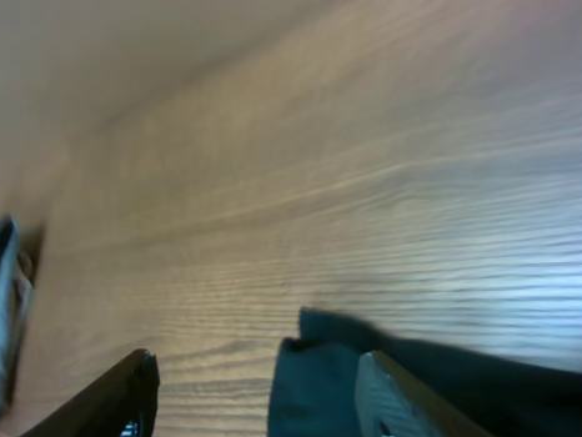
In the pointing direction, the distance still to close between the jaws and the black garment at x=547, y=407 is 1.9 inches.
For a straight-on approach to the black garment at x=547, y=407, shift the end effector 4.8 inches right and 2.7 inches down.
